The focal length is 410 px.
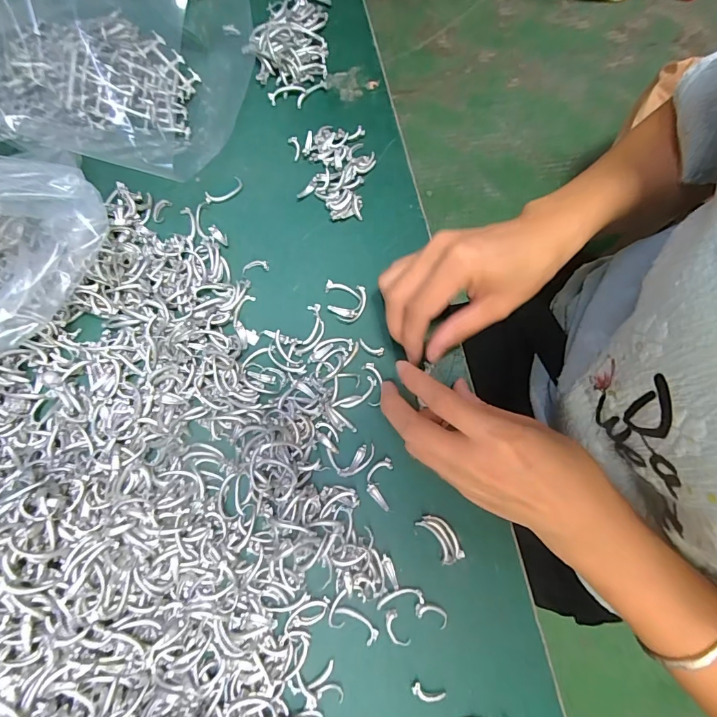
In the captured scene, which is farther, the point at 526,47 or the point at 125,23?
the point at 526,47

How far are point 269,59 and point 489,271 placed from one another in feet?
0.869

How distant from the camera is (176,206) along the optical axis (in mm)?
321

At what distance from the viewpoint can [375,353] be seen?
0.968 ft

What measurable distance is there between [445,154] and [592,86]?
21.16 inches

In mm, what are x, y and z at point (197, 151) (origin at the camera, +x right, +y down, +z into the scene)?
(-121, -156, 310)

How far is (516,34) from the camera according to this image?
1.338 m

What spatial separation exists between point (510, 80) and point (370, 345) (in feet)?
4.509

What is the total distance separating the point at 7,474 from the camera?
0.877ft

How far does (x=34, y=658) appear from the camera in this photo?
0.223 meters

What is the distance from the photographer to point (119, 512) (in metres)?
0.254

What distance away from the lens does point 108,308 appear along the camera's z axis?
11.78 inches

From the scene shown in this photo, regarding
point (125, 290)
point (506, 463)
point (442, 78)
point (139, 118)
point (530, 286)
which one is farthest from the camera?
point (442, 78)

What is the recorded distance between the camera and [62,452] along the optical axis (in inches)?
10.71

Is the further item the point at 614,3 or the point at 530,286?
the point at 614,3

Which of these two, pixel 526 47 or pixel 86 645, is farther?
pixel 526 47

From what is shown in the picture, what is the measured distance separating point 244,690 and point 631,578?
0.769 feet

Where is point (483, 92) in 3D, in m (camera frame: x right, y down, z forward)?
(0.380, -0.811, 1.257)

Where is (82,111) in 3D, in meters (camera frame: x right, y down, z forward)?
(-0.214, -0.191, 0.319)

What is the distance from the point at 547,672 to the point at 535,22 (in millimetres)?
1749

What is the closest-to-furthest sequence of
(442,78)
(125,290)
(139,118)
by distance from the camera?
(125,290), (139,118), (442,78)

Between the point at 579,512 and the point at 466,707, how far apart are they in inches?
5.51

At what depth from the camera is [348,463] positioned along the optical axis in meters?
0.280
